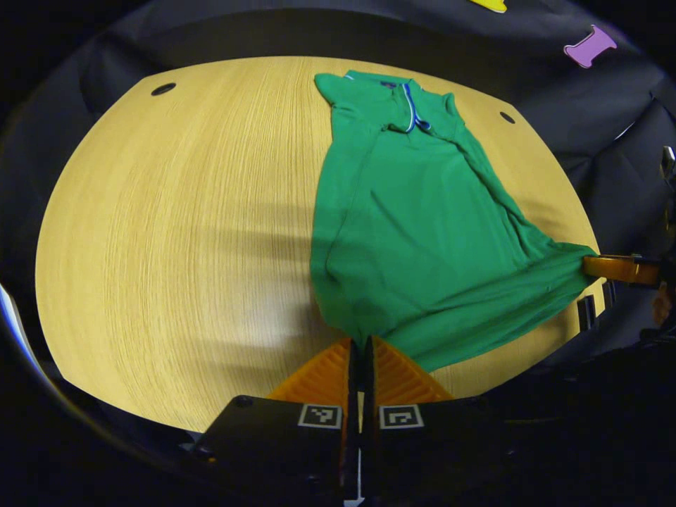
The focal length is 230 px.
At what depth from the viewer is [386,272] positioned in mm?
174

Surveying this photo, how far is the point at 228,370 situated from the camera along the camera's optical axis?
0.156m

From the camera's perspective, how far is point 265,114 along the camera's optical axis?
9.30 inches

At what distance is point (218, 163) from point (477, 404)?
0.299 m

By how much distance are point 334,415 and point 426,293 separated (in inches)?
5.50

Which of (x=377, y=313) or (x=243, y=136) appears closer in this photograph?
(x=377, y=313)

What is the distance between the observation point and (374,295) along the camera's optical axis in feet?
0.540

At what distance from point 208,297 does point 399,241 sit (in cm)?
17.5

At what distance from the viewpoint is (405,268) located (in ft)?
0.579

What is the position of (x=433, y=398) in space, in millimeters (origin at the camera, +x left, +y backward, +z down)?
(-35, -65, 65)

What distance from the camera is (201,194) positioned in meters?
0.200

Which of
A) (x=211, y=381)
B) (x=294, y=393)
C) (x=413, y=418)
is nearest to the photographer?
(x=413, y=418)

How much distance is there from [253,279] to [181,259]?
8.3 centimetres

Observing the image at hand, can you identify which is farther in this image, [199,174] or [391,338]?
[199,174]

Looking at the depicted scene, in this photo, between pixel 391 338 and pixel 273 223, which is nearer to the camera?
pixel 391 338

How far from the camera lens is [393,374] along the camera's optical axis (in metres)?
0.087

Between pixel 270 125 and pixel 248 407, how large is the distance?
30.1 centimetres

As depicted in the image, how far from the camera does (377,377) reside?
0.287ft

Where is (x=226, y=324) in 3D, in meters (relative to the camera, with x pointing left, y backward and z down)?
(0.097, -0.168, 0.068)

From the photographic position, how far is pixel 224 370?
0.512ft

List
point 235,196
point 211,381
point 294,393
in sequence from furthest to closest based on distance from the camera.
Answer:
point 235,196
point 211,381
point 294,393

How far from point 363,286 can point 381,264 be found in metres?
0.025

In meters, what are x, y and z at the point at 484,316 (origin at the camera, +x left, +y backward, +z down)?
(-0.129, -0.164, 0.065)
